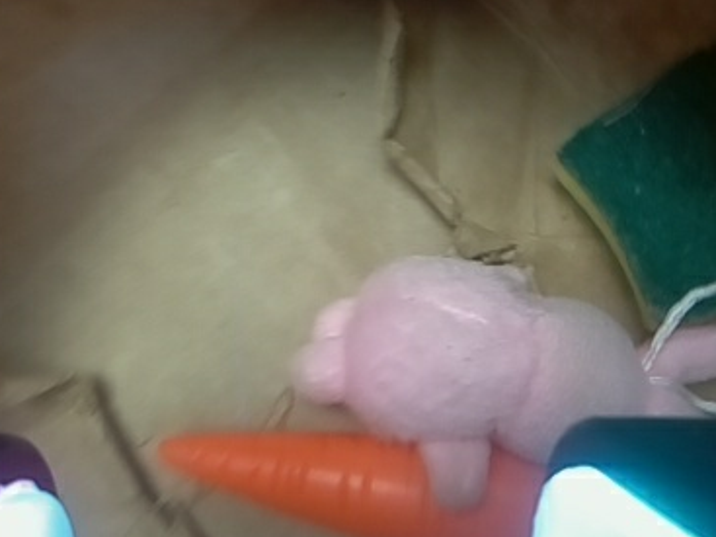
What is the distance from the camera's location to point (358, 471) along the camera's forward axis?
0.15 meters

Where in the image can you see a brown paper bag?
(141, 186)

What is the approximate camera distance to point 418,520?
148 millimetres

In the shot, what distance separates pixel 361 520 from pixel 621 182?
0.325ft

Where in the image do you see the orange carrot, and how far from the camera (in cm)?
(315,475), 15.1 cm

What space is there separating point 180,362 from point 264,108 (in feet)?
0.24

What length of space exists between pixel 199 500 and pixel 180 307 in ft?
0.16

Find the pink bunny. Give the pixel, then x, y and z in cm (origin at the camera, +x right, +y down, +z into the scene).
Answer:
[471, 362], at (2.3, 1.9, 13.4)

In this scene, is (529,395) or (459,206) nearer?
(529,395)

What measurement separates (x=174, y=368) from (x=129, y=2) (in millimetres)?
93

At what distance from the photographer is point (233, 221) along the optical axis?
0.17 m

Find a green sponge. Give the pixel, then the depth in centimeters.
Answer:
[676, 198], 15.0 centimeters

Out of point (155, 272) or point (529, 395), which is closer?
point (529, 395)

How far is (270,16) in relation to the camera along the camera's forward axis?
0.17 meters

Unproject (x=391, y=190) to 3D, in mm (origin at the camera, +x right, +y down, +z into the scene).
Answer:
(9, -21, 176)

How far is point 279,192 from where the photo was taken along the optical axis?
0.570 feet

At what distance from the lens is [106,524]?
15.7 centimetres

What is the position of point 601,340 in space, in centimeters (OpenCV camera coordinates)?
(5.2, 1.5, 14.2)

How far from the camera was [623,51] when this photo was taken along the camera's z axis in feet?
0.57

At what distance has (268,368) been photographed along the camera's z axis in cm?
16.8
